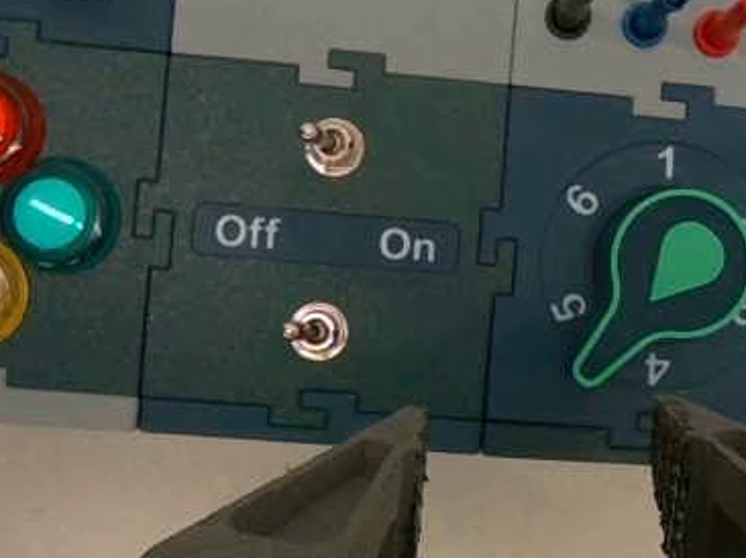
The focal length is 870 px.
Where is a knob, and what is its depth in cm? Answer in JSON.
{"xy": [681, 271], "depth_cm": 23.6}
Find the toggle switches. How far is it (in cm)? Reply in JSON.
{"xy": [316, 330], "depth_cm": 24.9}
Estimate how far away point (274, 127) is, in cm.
24.9
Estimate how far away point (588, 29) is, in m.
0.257
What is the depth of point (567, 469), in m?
0.339
